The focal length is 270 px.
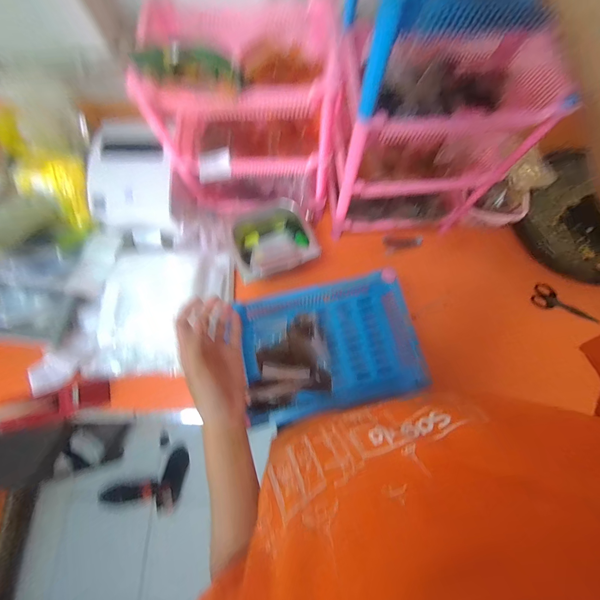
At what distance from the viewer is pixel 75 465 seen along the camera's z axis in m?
1.286

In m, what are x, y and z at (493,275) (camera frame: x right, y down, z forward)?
(0.509, -0.064, 0.718)

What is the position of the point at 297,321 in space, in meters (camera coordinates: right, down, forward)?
(-0.004, 0.037, 0.473)

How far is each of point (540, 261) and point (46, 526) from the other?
2.161m

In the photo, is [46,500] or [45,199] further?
[46,500]

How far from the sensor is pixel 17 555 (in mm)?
1196

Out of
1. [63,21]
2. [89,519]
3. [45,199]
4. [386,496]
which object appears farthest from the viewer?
[89,519]

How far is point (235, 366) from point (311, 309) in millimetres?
189

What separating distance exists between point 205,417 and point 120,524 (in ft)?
5.097

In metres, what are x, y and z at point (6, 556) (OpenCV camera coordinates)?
(-1.249, 1.092, 1.160)

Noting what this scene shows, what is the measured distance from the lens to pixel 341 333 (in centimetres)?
49.6

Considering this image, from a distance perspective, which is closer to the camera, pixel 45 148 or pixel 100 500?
pixel 45 148

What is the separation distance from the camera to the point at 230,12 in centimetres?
58.7

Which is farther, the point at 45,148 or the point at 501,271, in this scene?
the point at 501,271

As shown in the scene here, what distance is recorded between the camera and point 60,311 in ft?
1.919

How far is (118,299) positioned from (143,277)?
0.071 m

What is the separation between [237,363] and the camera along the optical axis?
13.49 inches

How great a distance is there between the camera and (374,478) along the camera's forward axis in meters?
0.237

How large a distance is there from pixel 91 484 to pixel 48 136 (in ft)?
4.865

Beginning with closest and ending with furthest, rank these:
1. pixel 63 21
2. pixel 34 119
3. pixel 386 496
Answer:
pixel 386 496 < pixel 63 21 < pixel 34 119

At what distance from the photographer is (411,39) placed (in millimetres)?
347

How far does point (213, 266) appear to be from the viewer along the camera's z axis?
0.624 m

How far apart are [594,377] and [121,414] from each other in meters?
1.074
